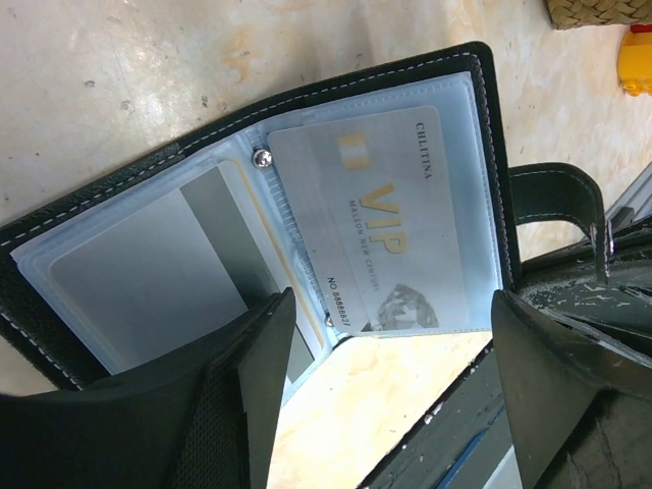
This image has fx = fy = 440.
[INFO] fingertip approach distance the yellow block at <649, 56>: 249mm.
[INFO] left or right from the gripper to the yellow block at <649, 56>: Right.
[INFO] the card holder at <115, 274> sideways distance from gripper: 71mm left.
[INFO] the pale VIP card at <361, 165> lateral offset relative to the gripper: 9mm left.
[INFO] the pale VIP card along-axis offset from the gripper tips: 25mm.
